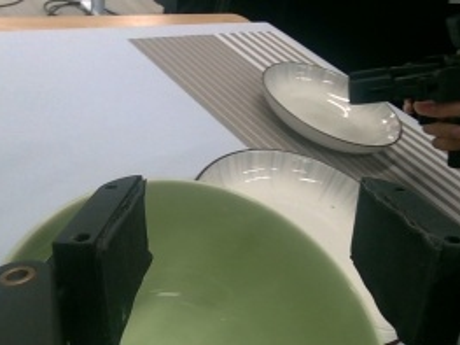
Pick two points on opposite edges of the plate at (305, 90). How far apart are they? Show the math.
Physical span: about 17.2 cm
Opposite edges: (268, 68), (385, 146)
Span in the image = sqrt((385 - 268)^2 + (146 - 68)^2) = 141 px
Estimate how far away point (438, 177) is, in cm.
46.2
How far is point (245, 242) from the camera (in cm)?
16.5
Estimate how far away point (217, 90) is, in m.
0.463
